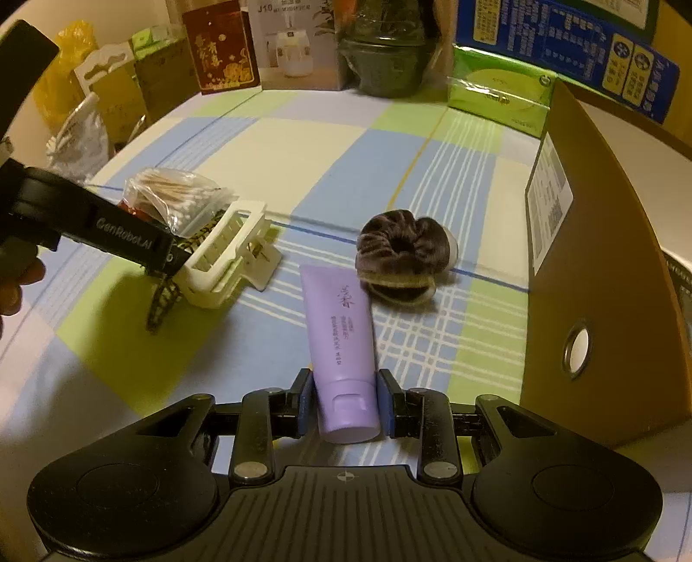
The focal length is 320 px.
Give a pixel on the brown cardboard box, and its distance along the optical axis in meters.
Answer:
[606,281], 0.091 meters

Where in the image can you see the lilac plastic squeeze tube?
(340, 342)

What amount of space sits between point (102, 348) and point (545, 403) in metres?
0.272

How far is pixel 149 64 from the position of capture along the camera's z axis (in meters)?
0.727

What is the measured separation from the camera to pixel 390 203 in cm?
24.8

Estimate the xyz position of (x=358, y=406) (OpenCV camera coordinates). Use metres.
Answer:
(0.006, 0.042, 0.122)

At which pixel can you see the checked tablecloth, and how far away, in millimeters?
[303, 143], 312 millimeters

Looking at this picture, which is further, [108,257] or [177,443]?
[108,257]

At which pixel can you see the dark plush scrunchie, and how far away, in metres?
(402, 247), 0.184 metres

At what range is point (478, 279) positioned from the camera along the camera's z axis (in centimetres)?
20.4

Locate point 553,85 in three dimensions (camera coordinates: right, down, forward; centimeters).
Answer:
(24.0, -24.5, 25.1)

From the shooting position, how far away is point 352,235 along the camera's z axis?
0.757 feet

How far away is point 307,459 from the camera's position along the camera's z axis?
5.70 inches

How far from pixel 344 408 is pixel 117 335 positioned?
0.580 feet

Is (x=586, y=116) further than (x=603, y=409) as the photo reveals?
Yes

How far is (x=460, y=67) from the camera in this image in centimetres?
30.1

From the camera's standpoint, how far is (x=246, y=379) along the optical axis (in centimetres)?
17.1

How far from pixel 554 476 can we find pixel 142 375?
211 millimetres

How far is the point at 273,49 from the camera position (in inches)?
14.22

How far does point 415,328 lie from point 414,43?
34.5 cm

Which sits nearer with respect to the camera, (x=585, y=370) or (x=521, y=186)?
(x=585, y=370)
